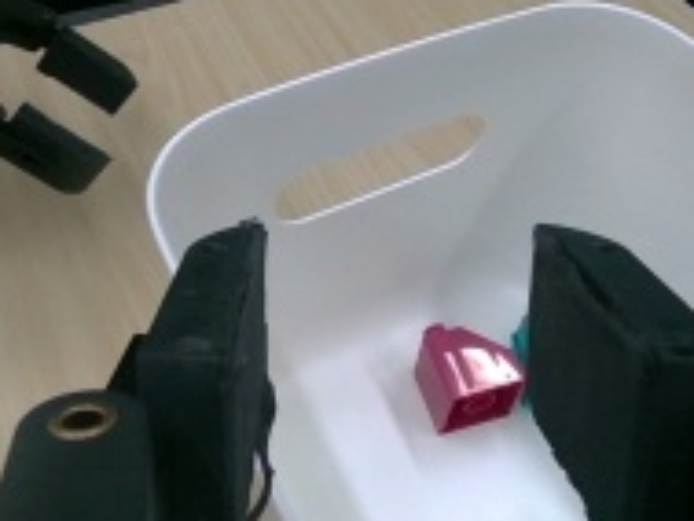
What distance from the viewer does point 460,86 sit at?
0.868ft

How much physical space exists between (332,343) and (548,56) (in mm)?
142

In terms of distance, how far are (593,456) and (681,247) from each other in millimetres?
224

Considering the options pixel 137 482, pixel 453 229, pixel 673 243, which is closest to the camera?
pixel 137 482

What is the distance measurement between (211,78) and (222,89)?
0.038ft

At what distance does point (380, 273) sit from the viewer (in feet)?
1.056

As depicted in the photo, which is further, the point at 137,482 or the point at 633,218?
the point at 633,218

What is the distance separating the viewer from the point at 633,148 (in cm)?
28.4

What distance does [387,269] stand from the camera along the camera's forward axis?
1.054 feet

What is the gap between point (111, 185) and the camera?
0.396m

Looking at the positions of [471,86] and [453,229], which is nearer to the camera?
[471,86]

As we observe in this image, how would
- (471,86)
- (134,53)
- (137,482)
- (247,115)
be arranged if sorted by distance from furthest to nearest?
(134,53) → (471,86) → (247,115) → (137,482)

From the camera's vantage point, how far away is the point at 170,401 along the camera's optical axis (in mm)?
71

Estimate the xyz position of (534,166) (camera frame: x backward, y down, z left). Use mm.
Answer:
(-312, -37, -73)

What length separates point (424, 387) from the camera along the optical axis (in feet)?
1.054

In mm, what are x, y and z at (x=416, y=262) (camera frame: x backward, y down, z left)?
(-331, 1, -29)

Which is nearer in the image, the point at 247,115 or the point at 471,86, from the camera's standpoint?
the point at 247,115

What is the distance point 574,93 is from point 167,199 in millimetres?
156

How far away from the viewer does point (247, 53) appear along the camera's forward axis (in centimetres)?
46.4

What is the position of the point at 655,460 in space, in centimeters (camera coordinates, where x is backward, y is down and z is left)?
(-7.4, 1.8, -2.8)

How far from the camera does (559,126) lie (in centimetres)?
29.7

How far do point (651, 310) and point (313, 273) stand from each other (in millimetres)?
221

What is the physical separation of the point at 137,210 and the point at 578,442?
33.0 cm
